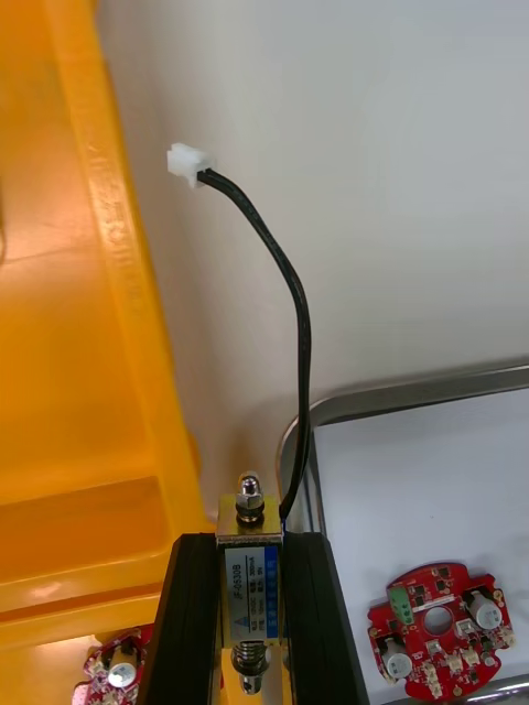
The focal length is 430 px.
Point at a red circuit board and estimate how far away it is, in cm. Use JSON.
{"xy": [462, 657], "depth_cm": 27.8}
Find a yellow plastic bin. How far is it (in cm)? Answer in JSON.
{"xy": [98, 468], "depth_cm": 25.2}
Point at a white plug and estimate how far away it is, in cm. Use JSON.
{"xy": [176, 158], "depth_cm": 22.2}
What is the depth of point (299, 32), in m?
0.219
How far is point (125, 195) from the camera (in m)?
0.163
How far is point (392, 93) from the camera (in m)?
0.227
